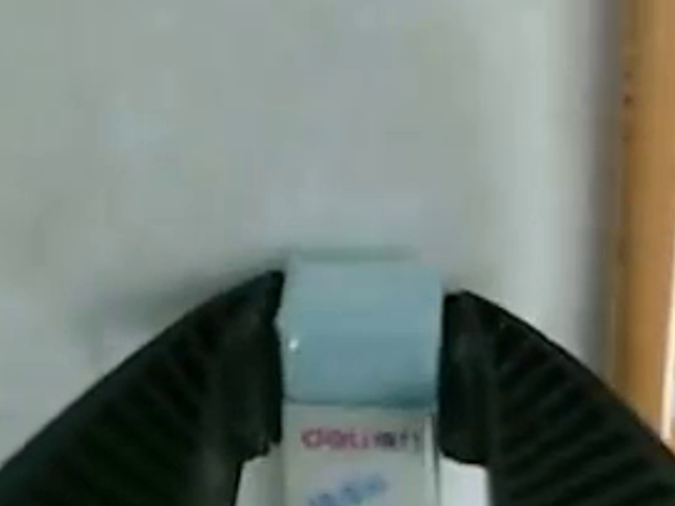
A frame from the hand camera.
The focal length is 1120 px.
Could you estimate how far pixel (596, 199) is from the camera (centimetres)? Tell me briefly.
From the lens, pixel (596, 199) is about 14.6 centimetres away.
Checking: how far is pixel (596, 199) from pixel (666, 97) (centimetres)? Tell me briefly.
The direct distance between pixel (596, 199) and pixel (666, 97) works out to 1.7 centimetres.
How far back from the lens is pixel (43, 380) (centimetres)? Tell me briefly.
Relative to the camera, pixel (43, 380) sits at a depth of 15.5 centimetres.
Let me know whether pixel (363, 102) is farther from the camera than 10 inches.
No
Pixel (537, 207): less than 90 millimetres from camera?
No
